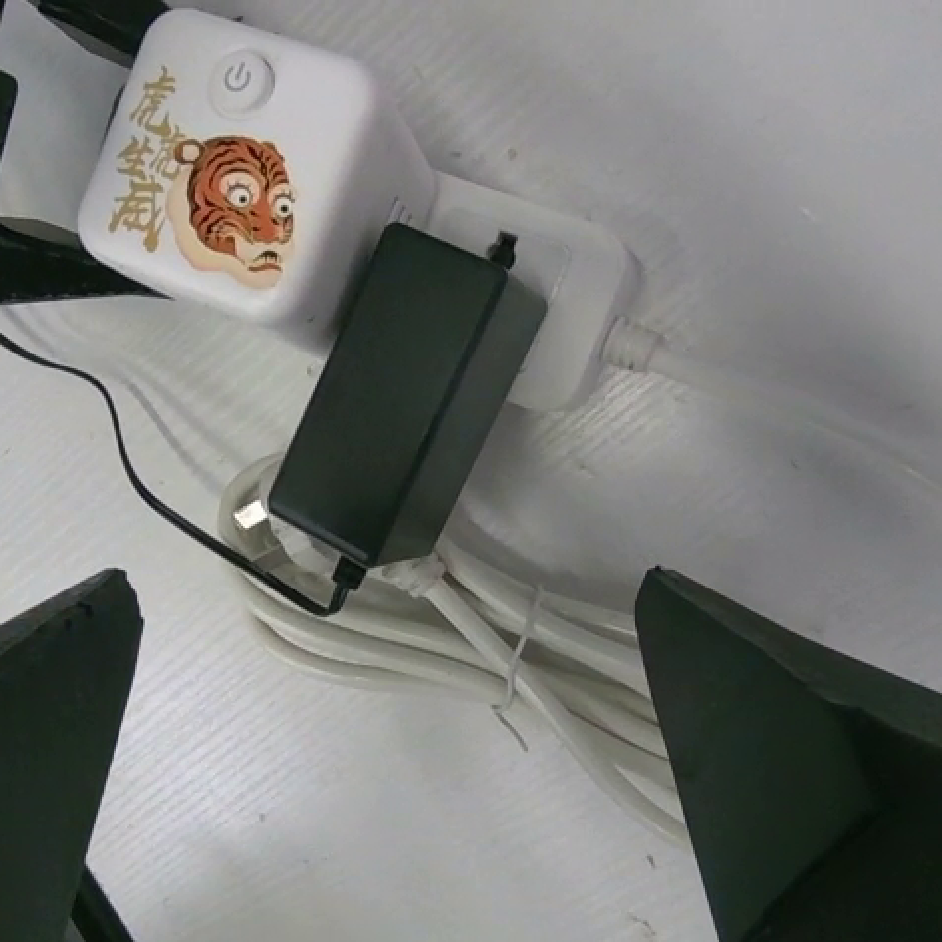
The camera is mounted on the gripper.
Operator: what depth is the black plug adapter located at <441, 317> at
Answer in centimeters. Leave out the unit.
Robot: 18.0
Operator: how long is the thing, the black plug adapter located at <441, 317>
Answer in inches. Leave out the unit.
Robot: 2.7
